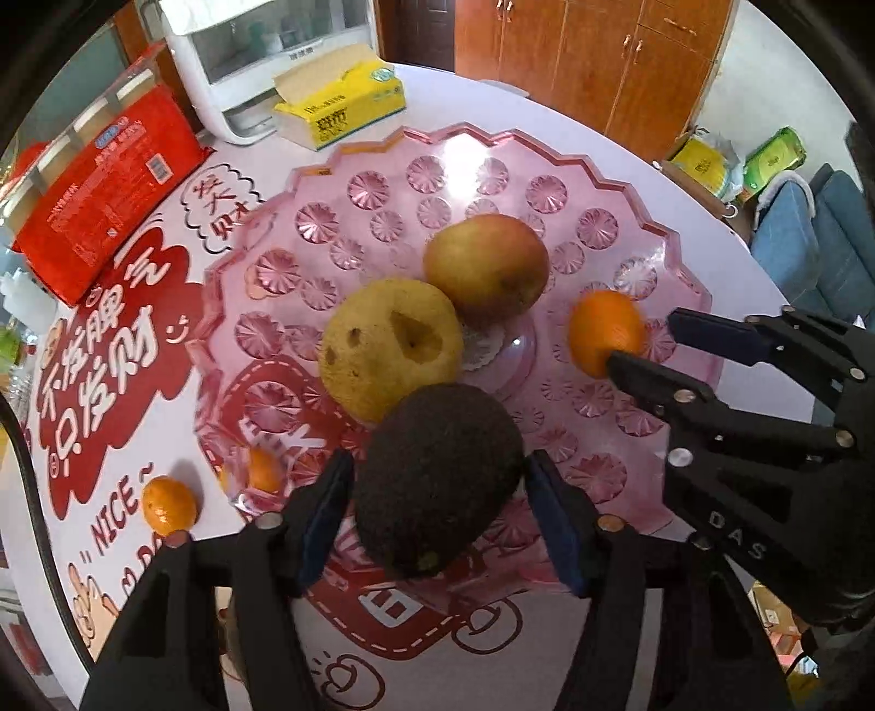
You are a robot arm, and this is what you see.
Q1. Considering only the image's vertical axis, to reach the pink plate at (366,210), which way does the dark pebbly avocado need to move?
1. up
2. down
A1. 1

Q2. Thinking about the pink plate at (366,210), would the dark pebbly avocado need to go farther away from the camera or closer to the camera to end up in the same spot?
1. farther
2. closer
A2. 1

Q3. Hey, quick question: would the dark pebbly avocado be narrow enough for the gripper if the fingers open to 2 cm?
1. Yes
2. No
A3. 2

